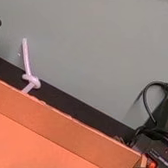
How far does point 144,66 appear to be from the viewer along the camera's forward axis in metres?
0.418

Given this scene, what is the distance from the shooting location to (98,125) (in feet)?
1.408

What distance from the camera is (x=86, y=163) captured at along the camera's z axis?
0.367 m

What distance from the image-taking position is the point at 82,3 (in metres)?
0.408

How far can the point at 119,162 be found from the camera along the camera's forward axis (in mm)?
361

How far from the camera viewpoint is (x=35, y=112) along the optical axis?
14.25 inches

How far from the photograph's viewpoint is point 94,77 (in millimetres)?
443

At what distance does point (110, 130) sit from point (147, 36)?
12.2 centimetres

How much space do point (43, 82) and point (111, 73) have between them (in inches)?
3.71

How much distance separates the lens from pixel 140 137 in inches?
14.69

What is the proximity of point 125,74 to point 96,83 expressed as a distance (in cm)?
4.0

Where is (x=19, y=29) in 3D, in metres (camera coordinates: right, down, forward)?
(-0.086, -0.072, 0.447)

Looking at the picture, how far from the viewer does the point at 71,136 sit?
363mm

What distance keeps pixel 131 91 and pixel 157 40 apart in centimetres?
7.4

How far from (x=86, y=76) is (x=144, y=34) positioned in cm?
9.2

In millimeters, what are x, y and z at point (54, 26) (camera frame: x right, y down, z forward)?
(-38, -73, 430)

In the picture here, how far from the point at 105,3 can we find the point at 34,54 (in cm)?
11.9

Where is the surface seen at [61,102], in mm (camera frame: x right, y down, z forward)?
(-29, 24, 440)
